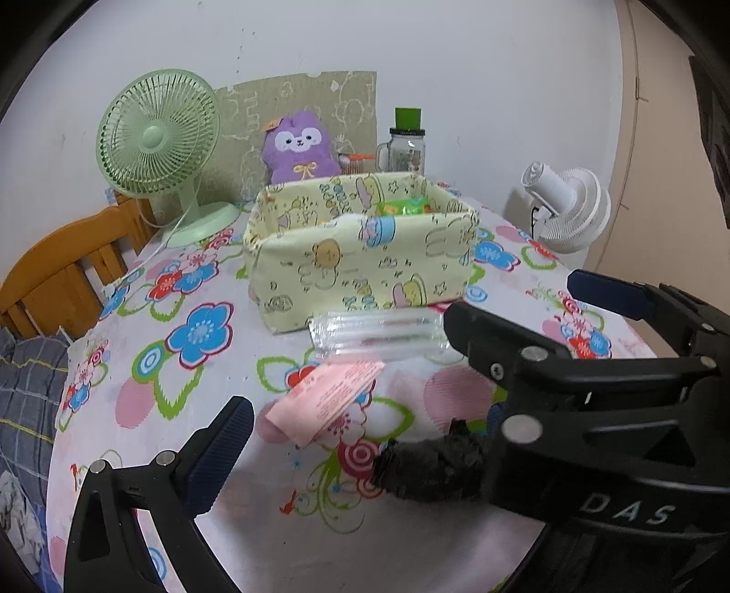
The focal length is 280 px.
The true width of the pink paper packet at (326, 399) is 39 mm.
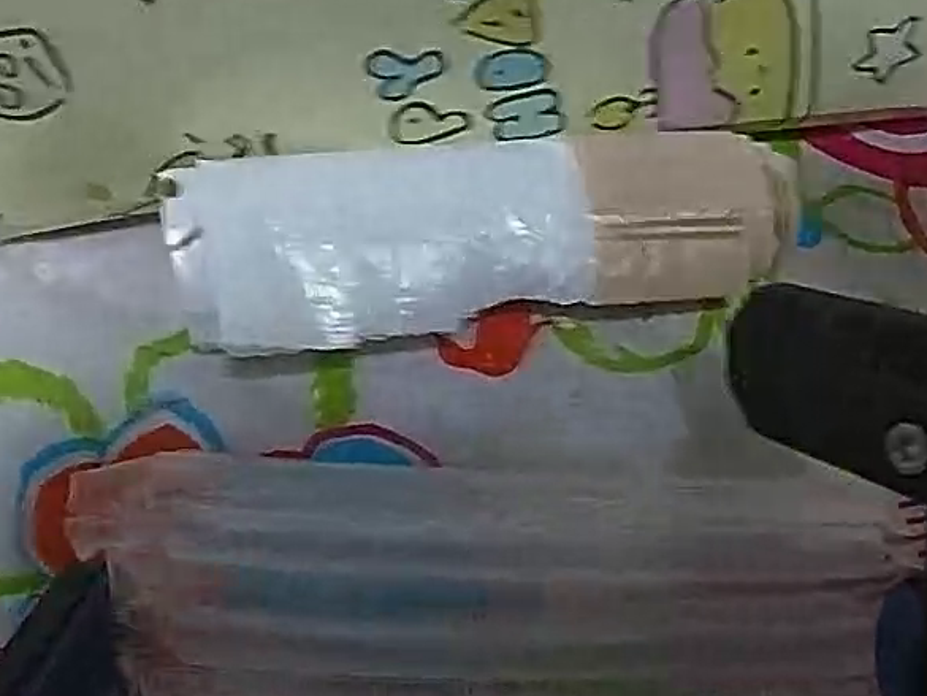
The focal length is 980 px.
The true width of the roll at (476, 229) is 25 mm.
